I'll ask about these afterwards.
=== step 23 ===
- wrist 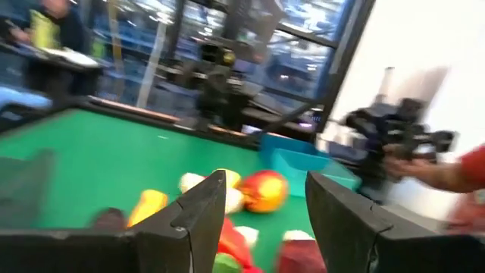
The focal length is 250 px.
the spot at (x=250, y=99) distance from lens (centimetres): 108.7
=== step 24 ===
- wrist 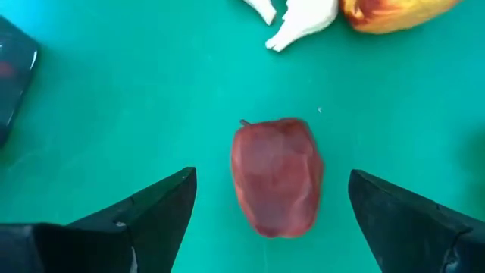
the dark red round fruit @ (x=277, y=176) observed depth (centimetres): 15.2
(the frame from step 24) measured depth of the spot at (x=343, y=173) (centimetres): 20.5
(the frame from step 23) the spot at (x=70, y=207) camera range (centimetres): 31.3
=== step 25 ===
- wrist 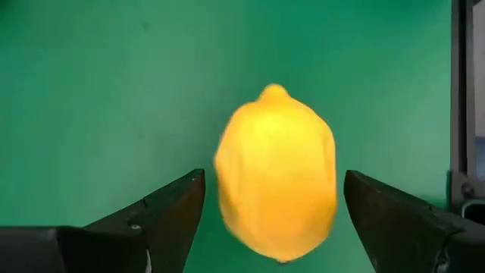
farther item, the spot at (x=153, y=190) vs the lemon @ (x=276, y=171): spot at (x=153, y=190)
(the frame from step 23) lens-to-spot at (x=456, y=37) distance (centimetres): 266.8
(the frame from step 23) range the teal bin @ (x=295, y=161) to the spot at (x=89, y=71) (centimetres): 212.4
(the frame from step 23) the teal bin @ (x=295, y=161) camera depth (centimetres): 66.3
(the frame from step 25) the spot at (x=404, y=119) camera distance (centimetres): 16.4
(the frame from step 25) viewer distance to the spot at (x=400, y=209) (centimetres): 7.1
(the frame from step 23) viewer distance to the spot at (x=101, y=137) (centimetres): 52.4
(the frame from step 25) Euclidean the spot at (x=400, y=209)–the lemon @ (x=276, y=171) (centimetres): 4.1
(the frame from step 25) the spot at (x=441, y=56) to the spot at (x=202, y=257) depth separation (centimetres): 4.8
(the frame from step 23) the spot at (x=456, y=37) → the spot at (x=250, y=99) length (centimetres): 294.5
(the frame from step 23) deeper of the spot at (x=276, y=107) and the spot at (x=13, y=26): spot at (x=13, y=26)
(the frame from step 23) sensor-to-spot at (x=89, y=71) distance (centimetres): 207.3
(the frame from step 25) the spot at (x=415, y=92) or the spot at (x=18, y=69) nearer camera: spot at (x=18, y=69)
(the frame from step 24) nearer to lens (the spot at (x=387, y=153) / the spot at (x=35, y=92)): spot at (x=387, y=153)
